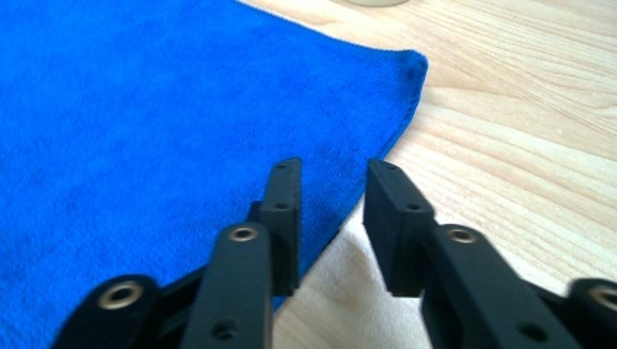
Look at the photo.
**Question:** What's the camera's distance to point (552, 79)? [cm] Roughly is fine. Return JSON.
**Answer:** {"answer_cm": 17}

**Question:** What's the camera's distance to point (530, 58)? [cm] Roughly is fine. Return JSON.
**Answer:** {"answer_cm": 18}

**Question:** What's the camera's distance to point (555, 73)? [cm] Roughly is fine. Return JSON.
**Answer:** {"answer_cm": 17}

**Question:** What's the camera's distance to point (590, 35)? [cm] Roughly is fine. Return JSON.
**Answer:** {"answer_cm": 19}

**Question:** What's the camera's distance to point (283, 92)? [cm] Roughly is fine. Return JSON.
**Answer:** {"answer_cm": 16}

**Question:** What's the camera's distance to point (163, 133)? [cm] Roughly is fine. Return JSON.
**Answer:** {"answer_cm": 15}

